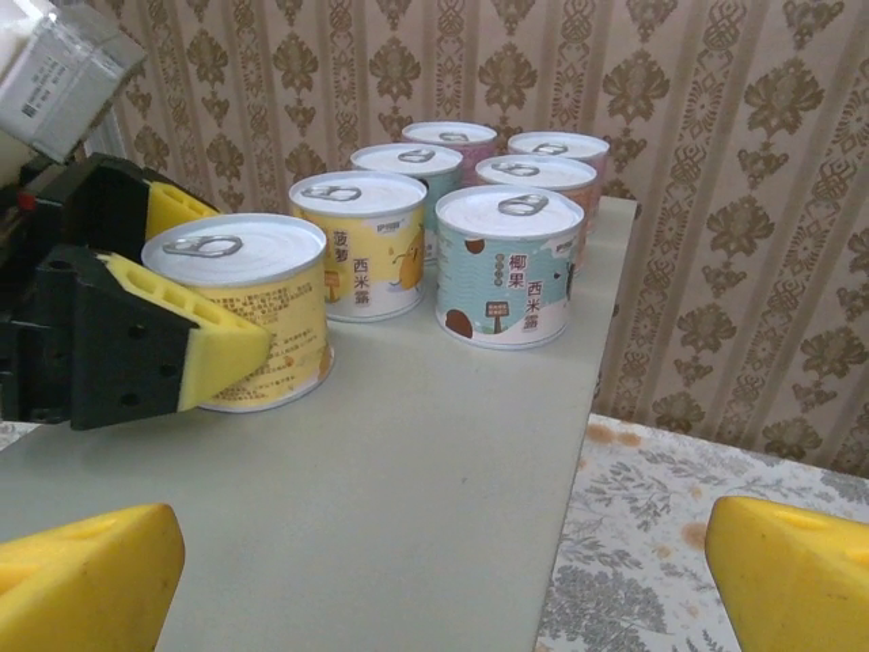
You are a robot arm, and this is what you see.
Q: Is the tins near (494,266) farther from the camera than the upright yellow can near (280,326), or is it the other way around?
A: the tins
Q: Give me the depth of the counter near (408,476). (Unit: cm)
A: about 19.8 centimeters
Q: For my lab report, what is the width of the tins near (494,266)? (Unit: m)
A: about 0.067 meters
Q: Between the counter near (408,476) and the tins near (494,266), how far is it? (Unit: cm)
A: about 10.5 centimeters
